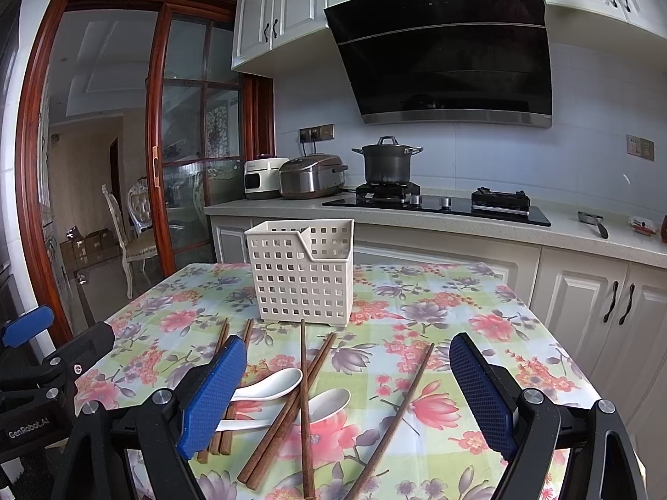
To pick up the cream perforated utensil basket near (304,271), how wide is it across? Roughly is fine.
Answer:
roughly 6 inches
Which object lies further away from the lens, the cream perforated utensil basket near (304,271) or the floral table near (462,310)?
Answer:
Probably the floral table.
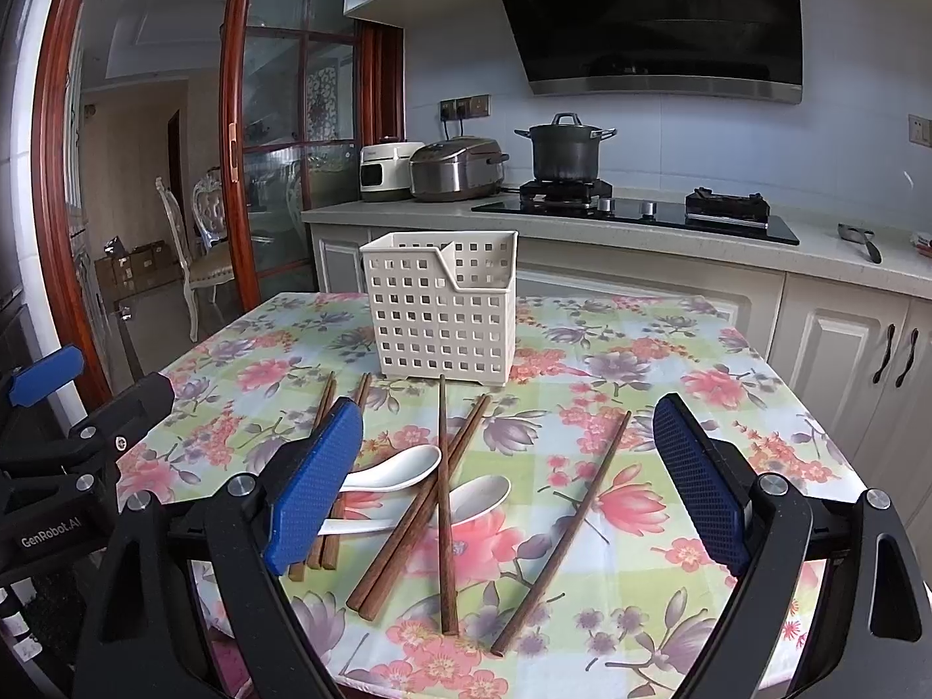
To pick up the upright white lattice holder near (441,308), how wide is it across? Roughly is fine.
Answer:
roughly 6 inches
